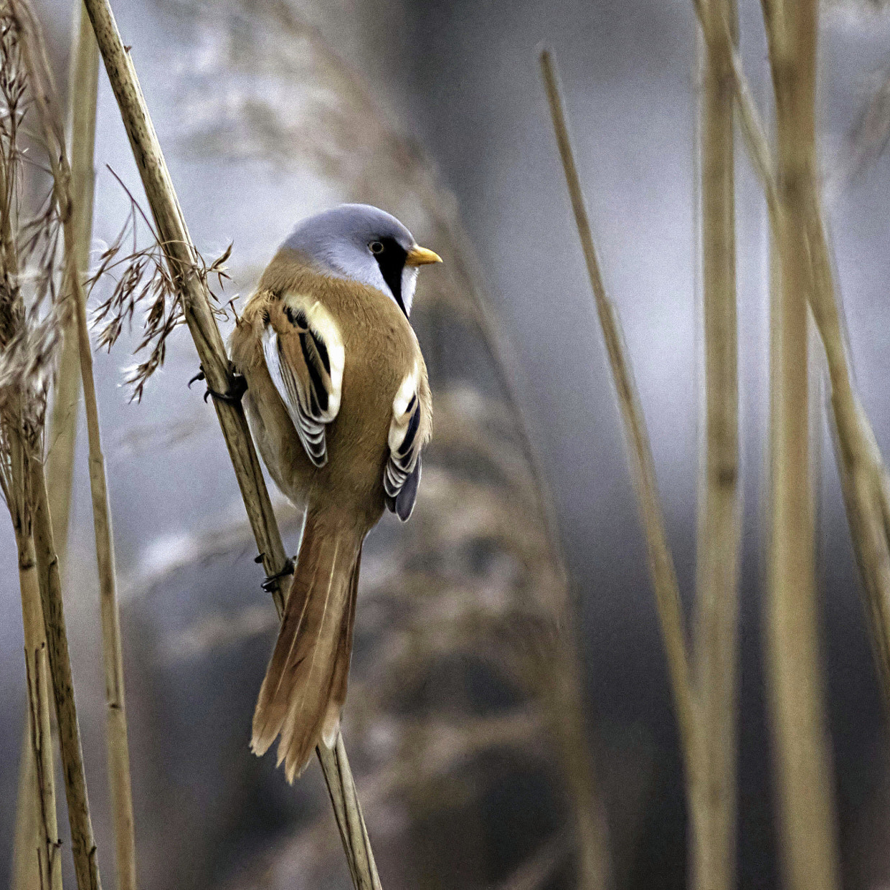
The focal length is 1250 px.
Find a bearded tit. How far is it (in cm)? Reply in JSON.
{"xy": [331, 438], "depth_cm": 31.5}
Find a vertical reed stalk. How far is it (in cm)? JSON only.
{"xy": [634, 426], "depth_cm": 29.6}
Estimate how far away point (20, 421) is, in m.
0.22
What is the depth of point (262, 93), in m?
0.41
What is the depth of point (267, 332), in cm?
31.3
